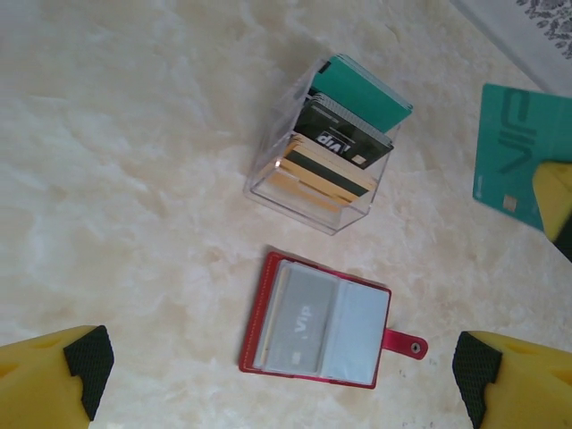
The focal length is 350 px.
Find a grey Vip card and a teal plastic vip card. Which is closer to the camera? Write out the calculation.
Grey Vip card: at (298, 332), depth ≈ 31.8 cm
Teal plastic vip card: at (525, 125), depth ≈ 19.0 cm
Compare the depths: 19.0 < 31.8
Answer: teal plastic vip card
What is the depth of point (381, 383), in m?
0.372
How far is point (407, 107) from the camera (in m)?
0.312
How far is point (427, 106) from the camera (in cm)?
45.0
